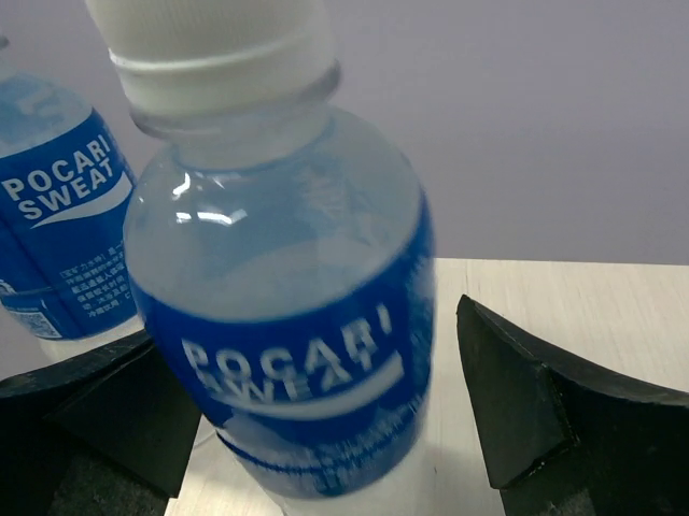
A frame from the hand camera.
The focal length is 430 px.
Must the jaws be moved left so they line up with the bottle near 66,174?
Options: No | Yes
Yes
By how much should the gripper move forward to bring its tips level with the bottle near 66,174?
Options: 2 cm | 4 cm
2 cm
